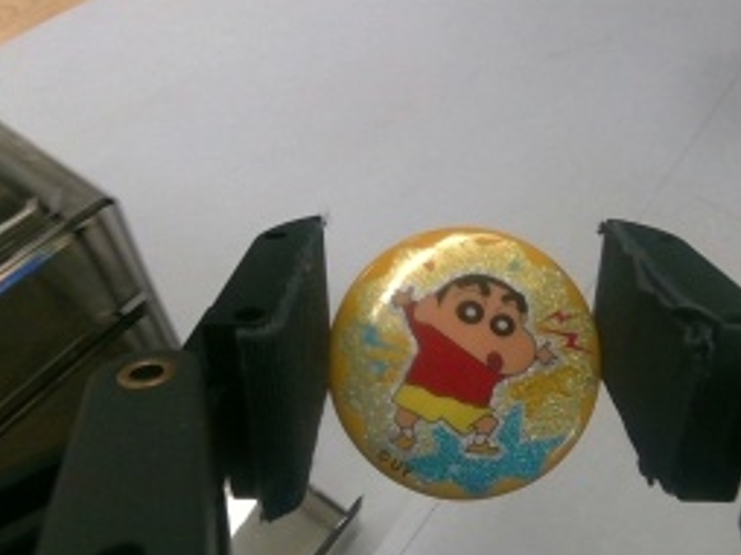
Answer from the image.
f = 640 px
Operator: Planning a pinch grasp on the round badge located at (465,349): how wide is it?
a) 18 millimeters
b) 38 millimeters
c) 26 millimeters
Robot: b)
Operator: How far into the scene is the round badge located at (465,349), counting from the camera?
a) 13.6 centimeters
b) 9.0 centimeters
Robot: b)
